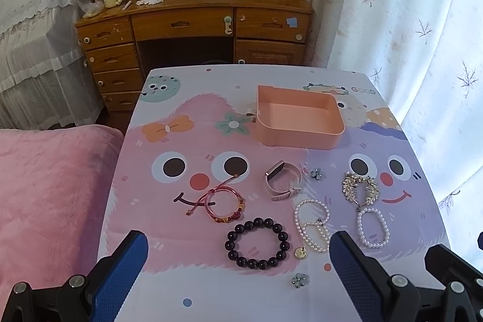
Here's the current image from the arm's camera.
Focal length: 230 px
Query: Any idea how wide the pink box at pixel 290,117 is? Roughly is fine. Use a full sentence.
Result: In reality, the pink box at pixel 290,117 is 19 cm wide.
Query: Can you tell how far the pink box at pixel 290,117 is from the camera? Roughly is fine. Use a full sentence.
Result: The distance from the camera to the pink box at pixel 290,117 comes out to 50 cm.
